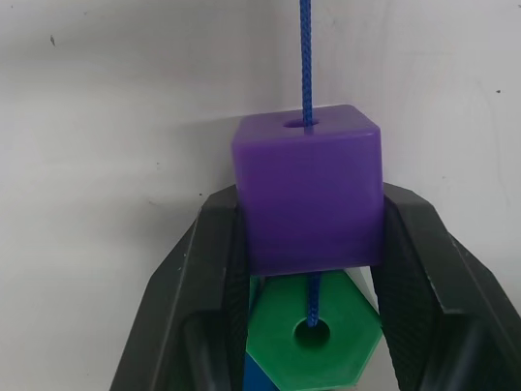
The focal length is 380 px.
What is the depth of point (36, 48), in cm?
9.2
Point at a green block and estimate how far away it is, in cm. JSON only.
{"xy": [325, 356], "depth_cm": 9.1}
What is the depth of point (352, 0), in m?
0.087
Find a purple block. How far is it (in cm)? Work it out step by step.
Position in the image: (308, 182)
Edge pixels: (239, 198), (382, 182)
Apparent size = sqrt((382 - 239)^2 + (198 - 182)^2) = 144 px
Actual size ≈ 2.8 cm
Distance from the camera = focal length * actual size / apparent size = 380 * 2.8 / 144 = 7.4 cm
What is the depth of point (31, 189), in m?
0.103
